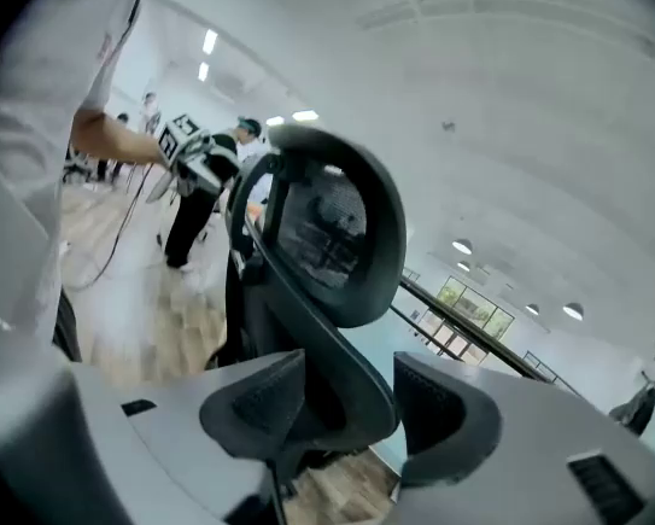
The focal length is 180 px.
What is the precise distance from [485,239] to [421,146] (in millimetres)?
3571

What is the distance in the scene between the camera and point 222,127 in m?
4.962

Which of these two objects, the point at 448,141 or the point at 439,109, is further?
the point at 448,141

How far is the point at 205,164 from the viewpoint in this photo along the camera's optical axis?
1.068 feet

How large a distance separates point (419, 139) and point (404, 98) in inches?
37.01

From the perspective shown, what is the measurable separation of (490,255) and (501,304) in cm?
204.3

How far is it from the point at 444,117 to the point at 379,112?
4.028ft

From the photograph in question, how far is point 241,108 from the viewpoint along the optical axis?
15.386 feet

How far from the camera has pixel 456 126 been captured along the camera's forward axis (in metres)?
2.315

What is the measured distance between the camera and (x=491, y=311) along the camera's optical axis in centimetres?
510.9

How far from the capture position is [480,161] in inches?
101.11

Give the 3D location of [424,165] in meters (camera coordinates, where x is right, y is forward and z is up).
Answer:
(2.175, 3.540, 2.235)

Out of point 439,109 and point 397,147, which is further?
point 397,147

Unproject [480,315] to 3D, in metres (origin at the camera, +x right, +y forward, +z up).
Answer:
(5.759, 5.405, -2.060)

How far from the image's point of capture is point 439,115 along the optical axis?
7.743 ft

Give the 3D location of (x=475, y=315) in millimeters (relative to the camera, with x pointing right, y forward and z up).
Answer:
(5638, 5546, -2080)

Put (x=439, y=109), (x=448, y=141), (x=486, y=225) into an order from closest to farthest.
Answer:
(x=439, y=109) < (x=448, y=141) < (x=486, y=225)

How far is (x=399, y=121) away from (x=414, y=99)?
0.529 meters

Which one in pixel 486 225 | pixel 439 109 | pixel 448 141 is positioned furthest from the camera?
pixel 486 225

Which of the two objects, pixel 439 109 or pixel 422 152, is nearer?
pixel 439 109

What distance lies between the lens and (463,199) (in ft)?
12.530

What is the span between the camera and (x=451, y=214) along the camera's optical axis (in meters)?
4.645

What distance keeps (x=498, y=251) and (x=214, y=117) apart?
10.141 m
